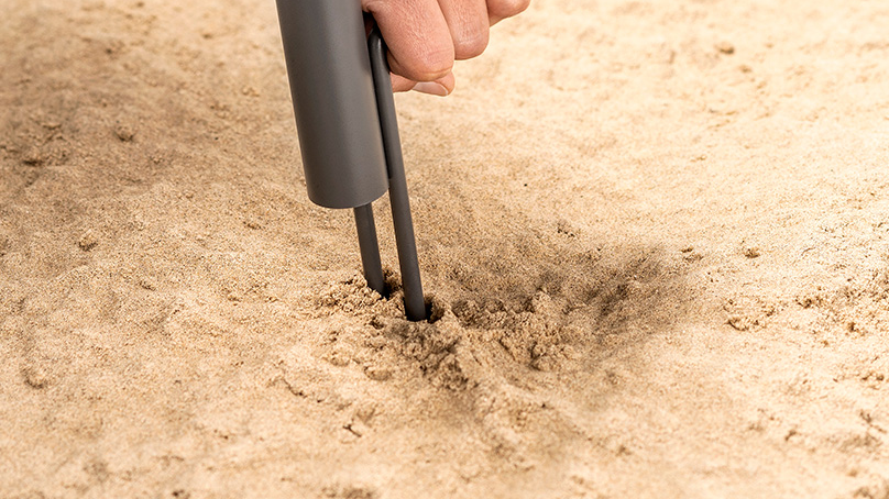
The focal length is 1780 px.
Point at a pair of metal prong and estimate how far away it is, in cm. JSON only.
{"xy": [393, 195], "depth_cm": 78.2}
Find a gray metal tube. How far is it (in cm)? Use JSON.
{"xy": [322, 20], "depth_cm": 72.3}
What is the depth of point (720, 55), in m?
1.042
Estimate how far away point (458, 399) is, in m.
0.782
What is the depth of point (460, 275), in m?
0.861
